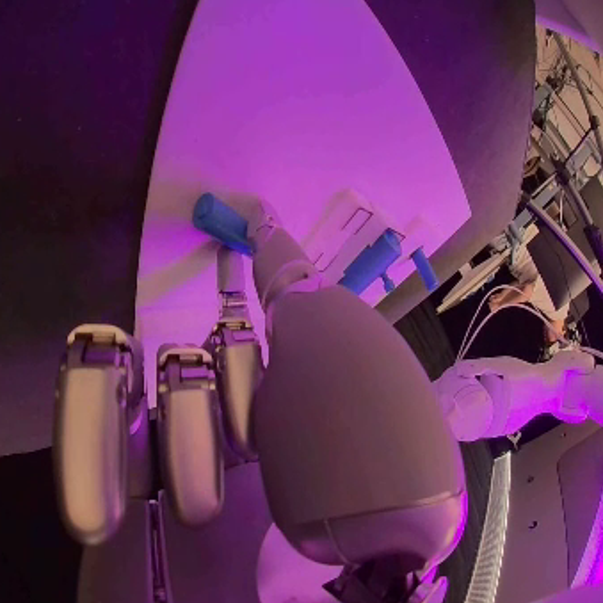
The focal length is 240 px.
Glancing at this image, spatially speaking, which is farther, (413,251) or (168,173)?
(413,251)

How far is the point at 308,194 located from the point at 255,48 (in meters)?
0.075

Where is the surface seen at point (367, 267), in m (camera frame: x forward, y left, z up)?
(0.189, -0.053, 0.022)

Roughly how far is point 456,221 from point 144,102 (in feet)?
1.171

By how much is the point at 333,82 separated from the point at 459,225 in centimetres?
31.7

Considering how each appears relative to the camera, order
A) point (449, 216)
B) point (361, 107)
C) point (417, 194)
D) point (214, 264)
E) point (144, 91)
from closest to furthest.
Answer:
point (144, 91), point (361, 107), point (214, 264), point (417, 194), point (449, 216)

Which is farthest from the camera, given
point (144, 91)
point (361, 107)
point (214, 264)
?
point (214, 264)

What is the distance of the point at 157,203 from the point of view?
3.54 inches

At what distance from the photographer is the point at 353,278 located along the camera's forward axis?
0.198 meters

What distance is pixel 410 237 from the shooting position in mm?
242

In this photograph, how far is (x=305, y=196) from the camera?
0.444ft

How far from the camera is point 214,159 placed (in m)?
0.091

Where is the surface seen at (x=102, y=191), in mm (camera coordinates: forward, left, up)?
(75, 81, 38)

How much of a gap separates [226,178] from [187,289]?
0.225 feet

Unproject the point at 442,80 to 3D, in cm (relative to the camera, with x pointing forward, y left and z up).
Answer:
(11.2, -8.8, 10.8)

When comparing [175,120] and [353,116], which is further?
[353,116]

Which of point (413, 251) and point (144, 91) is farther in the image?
point (413, 251)

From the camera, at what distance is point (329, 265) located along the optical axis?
187 millimetres

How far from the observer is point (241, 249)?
12.2cm

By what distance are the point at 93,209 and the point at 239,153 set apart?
67mm

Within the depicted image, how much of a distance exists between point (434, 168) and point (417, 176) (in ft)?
0.071

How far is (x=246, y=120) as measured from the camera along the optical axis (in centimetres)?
8.5

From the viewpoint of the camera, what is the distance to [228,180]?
102 millimetres
